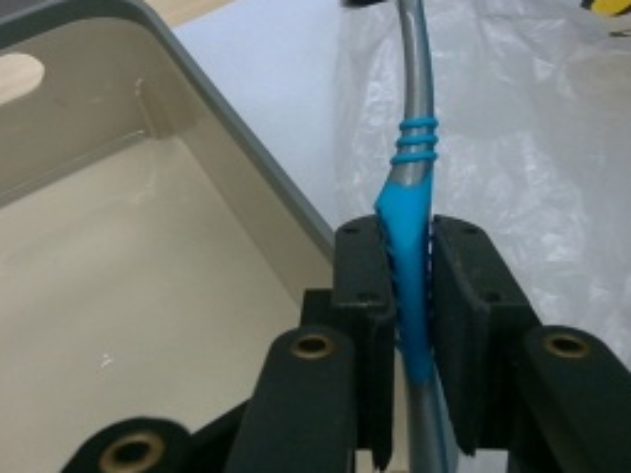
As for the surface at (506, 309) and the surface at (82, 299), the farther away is the surface at (82, 299).
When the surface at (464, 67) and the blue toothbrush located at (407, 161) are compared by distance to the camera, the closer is the blue toothbrush located at (407, 161).
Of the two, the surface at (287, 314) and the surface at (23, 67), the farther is the surface at (23, 67).
